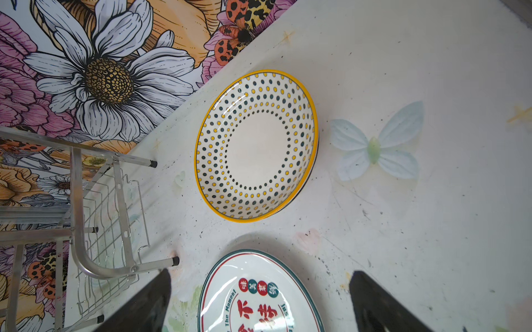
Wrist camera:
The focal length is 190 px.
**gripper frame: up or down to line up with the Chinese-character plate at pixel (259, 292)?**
Down.

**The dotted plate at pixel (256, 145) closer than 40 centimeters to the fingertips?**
Yes.

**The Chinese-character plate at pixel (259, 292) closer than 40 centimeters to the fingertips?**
Yes.

